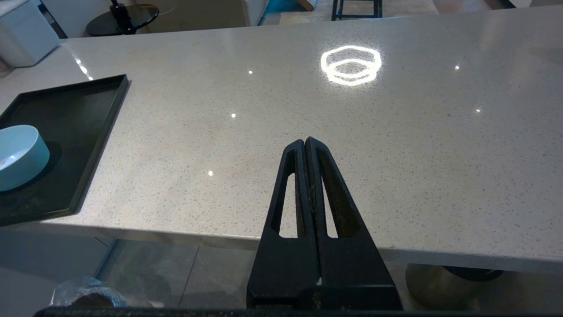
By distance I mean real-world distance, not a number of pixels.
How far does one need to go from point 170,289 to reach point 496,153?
116.8 centimetres

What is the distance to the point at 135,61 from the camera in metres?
0.691

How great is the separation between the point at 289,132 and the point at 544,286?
83.4 centimetres

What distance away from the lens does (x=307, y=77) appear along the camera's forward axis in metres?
0.555

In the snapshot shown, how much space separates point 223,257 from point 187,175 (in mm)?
860

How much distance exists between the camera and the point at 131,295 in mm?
1115

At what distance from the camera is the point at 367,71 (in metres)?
0.547

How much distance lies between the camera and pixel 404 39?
0.609m

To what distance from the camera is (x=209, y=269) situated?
3.783 feet

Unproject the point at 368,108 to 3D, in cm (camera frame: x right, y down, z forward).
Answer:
(14.3, -8.9, 47.7)

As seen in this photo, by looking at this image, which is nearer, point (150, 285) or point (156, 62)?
point (156, 62)

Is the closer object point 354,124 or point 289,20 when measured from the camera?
point 354,124

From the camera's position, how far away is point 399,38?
61.5 centimetres

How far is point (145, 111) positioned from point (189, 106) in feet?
0.293

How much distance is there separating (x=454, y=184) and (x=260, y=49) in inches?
19.60

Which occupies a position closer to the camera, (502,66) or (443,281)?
(502,66)

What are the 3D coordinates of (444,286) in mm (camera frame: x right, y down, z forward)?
(491, 387, 862)

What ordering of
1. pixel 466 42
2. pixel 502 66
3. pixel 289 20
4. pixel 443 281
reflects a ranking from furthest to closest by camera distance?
pixel 289 20
pixel 443 281
pixel 466 42
pixel 502 66

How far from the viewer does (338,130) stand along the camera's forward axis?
45.0 centimetres

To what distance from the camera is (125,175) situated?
0.435m

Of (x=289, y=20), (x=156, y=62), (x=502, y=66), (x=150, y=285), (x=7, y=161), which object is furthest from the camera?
(x=289, y=20)

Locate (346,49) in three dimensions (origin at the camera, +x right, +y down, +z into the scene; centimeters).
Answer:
(13.5, -24.2, 61.1)

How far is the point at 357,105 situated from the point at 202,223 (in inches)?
12.36
